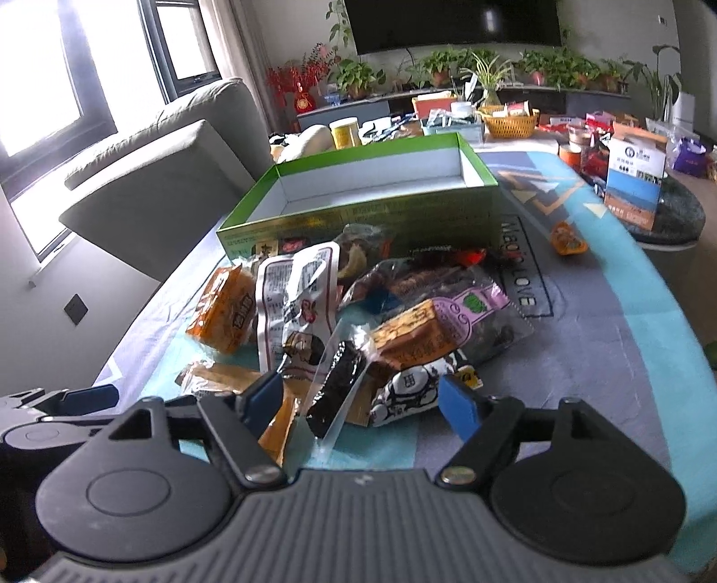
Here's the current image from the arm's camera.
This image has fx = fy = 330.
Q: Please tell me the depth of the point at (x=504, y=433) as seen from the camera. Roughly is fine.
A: About 7 centimetres.
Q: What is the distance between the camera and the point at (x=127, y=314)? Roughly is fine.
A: It's about 115 centimetres away.
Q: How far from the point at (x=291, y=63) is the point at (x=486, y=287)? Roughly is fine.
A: My estimate is 265 centimetres.
